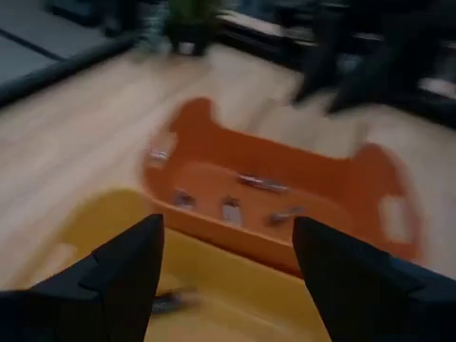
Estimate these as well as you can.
1. Sliding the camera sideways to get the orange tray located at <342, 189> out of the shot quickest, which way should it move, right or left?
left
2. To put the orange tray located at <342, 189> at the image centre by sliding the object itself, should it move left or right?
left
